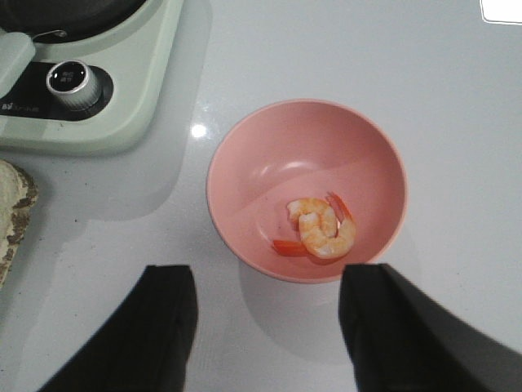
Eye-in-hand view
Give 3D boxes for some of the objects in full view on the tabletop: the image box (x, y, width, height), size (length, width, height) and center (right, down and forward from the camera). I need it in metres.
1. pink bowl: [207, 100, 200, 183]; [0.132, 0.128, 0.058]; [0.031, 0.001, 0.300] m

